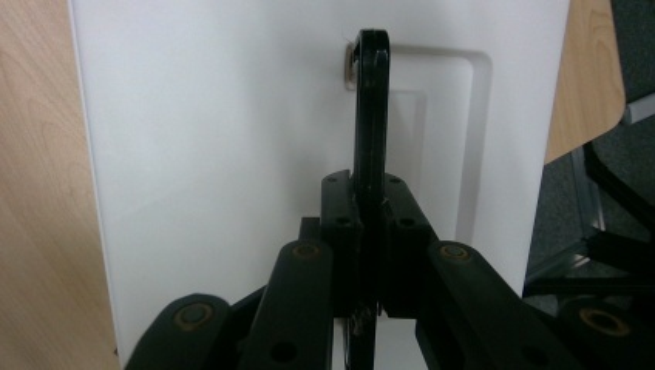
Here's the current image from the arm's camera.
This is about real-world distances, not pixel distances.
### Compute the norm of the vector from the spot at pixel <326, 255> to the spot at pixel <621, 37>.
56.5 inches

### Give me the difference in range between the spot at pixel <637, 216> and the spot at pixel <326, 255>, the first being farther.
37.0 inches

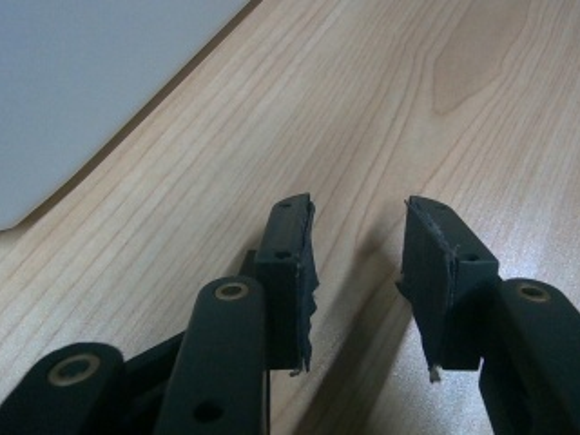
### Compute the norm of the vector from the spot at pixel <53, 138> to the box at <38, 100>.
0.4 inches

